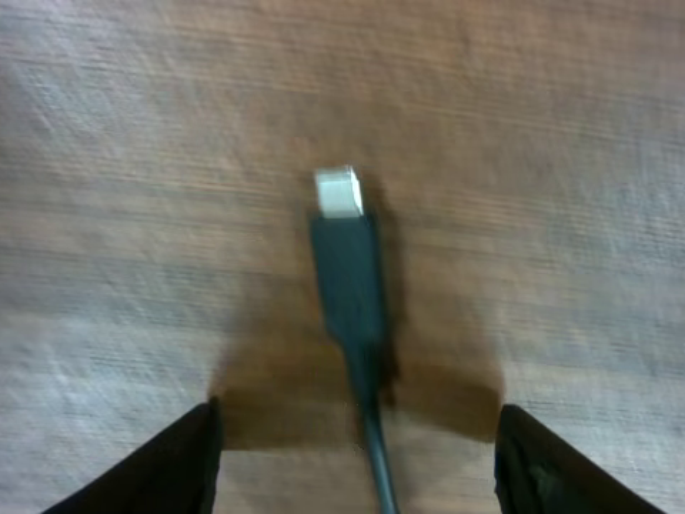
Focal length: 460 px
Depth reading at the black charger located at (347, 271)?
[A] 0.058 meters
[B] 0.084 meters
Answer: B
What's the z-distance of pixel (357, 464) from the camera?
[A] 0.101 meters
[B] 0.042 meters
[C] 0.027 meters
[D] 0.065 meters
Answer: A
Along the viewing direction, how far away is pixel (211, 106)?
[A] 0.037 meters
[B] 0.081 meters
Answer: B
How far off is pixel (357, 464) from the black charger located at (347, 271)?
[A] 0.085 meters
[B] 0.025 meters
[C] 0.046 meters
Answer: C
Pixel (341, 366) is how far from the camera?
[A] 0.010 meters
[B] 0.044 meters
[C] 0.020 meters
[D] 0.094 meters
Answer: D
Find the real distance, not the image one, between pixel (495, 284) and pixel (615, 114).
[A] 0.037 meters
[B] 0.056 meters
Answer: A
